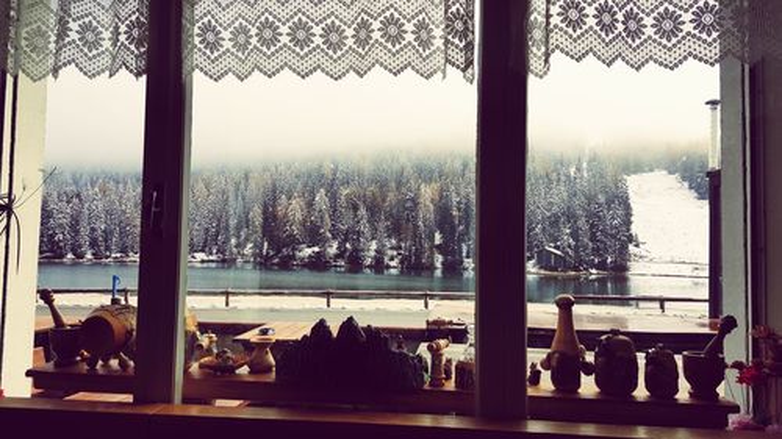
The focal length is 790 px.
Query: Quick question, how long is the wooden vase near x=566, y=350?
Result: Around 0.25 m.
Query: will need to grip the wooden vase near x=566, y=350, how wide is it
Result: Around 0.10 m.
Query: Work out how far the stone figurine near x=351, y=360 is from the camera's viewpoint.
Result: Around 1.98 m.
